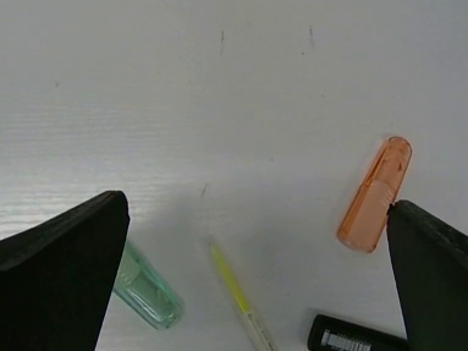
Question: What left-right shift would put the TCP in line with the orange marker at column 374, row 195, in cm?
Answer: right 7

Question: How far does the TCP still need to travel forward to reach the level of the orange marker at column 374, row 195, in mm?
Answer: 104

